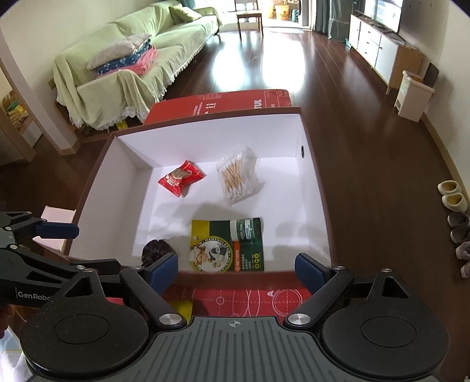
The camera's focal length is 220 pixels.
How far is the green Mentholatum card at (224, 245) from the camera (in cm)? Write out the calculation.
Physical size ≈ 11.1 cm
Edges: (190, 246), (262, 244)
Size in pixels = √((262 − 190)² + (246 − 244)²) = 72 px
Distance = focal length × physical size ÷ size in pixels = 220 × 11.1 ÷ 72 = 33.9 cm
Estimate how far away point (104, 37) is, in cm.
131.2
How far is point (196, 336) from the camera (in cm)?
5.0
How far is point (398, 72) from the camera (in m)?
1.31
